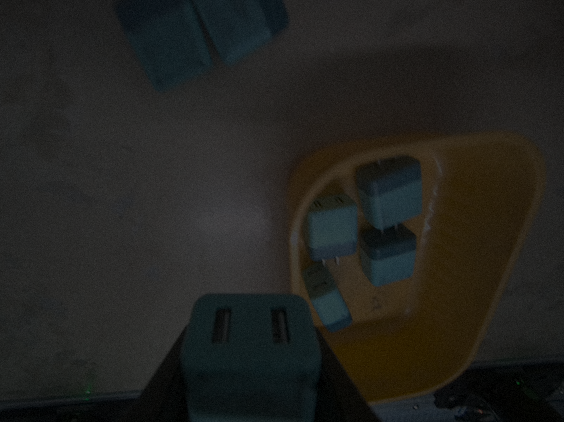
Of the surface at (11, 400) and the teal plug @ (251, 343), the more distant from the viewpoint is the surface at (11, 400).
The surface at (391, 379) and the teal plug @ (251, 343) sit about twenty-seven centimetres from each other.
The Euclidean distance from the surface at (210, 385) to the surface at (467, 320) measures twenty-six centimetres.
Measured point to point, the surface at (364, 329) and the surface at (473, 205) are seventeen centimetres apart.
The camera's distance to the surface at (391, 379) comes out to twenty-seven centimetres.
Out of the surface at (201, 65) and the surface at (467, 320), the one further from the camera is the surface at (467, 320).
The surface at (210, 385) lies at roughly six centimetres from the camera.
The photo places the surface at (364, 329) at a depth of twenty-nine centimetres.
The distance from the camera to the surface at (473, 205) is twenty-one centimetres.
